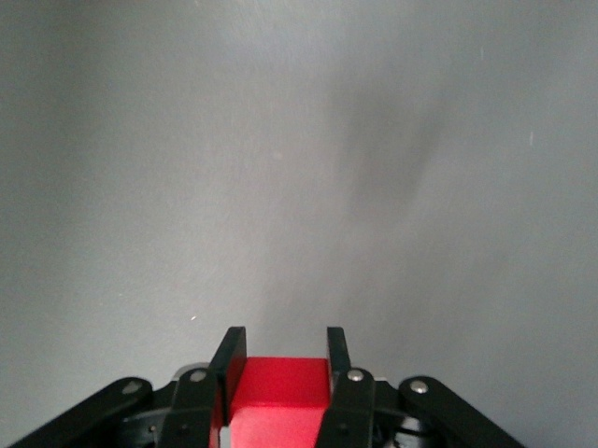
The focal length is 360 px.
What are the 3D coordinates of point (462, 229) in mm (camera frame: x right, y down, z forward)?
(122, 3, 272)

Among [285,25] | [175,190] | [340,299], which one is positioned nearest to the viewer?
[285,25]

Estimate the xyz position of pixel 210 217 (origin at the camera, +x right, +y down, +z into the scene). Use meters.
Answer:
(-0.069, -0.006, 0.274)

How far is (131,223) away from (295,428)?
21.5 cm

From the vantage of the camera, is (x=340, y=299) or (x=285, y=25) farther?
(x=340, y=299)

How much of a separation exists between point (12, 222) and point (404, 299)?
12.32 inches

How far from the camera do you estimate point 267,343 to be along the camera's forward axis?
0.304 m

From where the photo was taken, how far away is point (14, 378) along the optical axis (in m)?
0.320

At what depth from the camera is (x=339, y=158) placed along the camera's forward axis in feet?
0.850

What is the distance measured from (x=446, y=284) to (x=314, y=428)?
201mm

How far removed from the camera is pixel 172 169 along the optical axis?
26.4 cm

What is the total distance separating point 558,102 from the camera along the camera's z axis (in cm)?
24.5

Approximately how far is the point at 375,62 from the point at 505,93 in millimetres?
92

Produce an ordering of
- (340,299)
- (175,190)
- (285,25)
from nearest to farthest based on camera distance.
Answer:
(285,25) < (175,190) < (340,299)

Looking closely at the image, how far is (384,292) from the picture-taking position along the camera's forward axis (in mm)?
288

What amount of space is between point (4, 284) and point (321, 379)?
0.982 feet

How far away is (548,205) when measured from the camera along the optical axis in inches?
10.45

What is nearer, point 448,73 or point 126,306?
point 448,73

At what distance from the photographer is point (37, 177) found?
267mm

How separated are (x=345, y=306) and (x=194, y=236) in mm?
131

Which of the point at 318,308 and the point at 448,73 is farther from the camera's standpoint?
the point at 318,308

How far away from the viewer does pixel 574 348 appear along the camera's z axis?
0.982 ft

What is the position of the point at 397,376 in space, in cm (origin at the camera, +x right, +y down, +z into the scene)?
(8.3, 13.1, 31.1)
